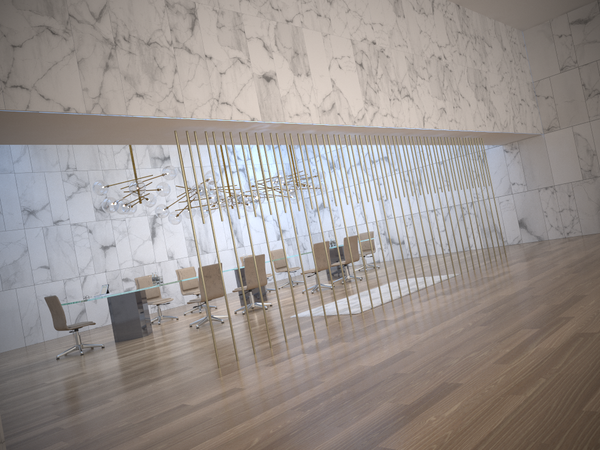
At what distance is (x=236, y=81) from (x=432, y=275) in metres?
4.56

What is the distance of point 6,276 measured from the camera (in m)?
11.0

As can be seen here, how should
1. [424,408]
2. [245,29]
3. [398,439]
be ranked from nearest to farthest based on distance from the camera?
[398,439] → [424,408] → [245,29]

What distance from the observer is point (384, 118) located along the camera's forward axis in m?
7.57

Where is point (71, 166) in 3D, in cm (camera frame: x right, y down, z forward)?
(-543, -138, 1233)

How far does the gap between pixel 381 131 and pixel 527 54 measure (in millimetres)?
6653

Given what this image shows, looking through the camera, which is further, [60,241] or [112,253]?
[112,253]

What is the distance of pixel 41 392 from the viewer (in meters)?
5.71

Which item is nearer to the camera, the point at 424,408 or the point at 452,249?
the point at 424,408

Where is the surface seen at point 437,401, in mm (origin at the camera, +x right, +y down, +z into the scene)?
(828, 1060, 3118)

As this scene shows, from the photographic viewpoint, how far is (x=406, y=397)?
3.30 metres

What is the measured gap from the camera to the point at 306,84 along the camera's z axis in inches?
254

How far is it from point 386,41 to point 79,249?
27.7 feet

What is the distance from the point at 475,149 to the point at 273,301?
22.4ft

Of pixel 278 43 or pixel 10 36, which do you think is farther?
pixel 278 43

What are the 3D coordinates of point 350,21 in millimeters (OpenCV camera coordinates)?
(718, -2885, 7363)

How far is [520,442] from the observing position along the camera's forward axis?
239 cm

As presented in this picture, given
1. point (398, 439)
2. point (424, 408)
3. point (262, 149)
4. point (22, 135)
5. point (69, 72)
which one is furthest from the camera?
point (262, 149)

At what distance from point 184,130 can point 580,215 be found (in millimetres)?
9990

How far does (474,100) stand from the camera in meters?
9.85

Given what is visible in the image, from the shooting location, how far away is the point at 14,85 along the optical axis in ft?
13.2

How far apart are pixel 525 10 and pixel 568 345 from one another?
9.52 m

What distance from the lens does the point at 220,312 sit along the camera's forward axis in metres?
10.5
